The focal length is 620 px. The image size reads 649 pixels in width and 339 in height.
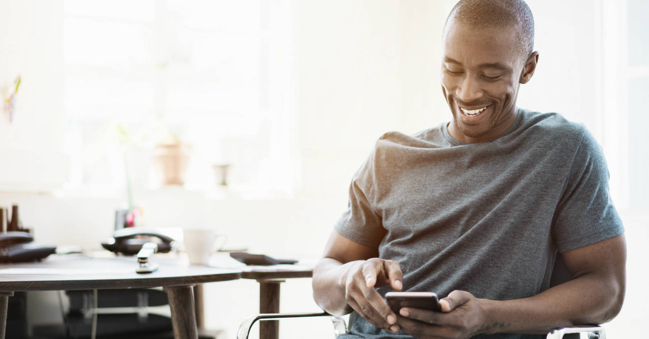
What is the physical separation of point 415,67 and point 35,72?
1.93 m

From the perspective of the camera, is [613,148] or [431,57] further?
[431,57]

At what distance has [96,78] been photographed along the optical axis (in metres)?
3.23

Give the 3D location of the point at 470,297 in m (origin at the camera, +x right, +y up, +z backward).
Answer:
(0.26, -0.23, -1.12)

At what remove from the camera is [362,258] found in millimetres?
1545

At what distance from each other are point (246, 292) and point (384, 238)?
1.84 m

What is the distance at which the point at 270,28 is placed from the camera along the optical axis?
3.49m

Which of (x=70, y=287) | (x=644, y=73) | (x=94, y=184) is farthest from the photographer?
(x=94, y=184)

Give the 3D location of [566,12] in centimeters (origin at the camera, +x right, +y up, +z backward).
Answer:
(104, 67, -264)

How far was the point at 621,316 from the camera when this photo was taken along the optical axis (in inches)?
95.2

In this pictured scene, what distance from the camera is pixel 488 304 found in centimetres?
116

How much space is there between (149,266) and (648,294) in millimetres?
1851

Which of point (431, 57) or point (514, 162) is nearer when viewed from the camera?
point (514, 162)

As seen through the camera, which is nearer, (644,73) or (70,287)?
(70,287)

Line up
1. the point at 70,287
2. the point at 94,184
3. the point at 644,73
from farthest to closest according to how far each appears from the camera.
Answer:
the point at 94,184 → the point at 644,73 → the point at 70,287

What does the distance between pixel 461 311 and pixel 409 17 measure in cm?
269

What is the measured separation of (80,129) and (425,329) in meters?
2.61

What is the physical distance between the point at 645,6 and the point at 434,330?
2.09 m

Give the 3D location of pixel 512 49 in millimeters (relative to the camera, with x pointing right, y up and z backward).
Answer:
(418, 266, -1368)

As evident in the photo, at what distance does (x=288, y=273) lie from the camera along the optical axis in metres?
1.66

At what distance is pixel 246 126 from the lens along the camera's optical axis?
138 inches

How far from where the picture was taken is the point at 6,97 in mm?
2603

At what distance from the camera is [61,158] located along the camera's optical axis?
2.80m
